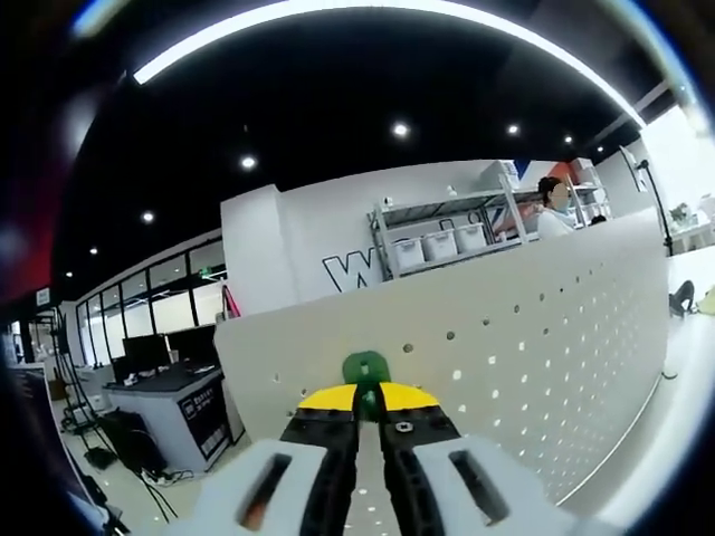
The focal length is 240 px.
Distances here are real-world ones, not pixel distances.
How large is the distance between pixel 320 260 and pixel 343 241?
33.6cm

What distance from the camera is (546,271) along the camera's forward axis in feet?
0.436

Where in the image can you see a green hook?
(362, 367)

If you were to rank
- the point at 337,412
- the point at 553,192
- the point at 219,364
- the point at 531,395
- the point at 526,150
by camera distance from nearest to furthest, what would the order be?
the point at 337,412
the point at 531,395
the point at 553,192
the point at 219,364
the point at 526,150

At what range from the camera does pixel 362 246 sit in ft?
8.596

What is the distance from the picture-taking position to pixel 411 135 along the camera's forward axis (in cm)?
259.1

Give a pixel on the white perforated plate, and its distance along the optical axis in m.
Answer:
(537, 345), 0.128 m

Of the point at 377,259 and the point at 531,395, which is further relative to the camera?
the point at 377,259

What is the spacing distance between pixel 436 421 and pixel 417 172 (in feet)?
10.193

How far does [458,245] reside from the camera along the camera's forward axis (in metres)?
2.105

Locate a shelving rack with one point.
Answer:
[446, 207]

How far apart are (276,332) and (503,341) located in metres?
0.138

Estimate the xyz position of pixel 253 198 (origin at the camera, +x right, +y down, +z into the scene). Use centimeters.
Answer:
(-124.8, -84.8, 236.3)

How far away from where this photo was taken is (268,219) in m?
2.335

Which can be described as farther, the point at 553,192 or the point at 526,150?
the point at 526,150

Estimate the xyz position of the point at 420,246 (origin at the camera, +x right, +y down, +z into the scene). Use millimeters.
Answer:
(514, -246, 2083)

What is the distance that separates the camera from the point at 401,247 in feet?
6.782

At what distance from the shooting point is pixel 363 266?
2.593m

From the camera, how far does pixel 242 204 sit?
234.8cm

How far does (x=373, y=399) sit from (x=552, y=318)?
13.8 cm
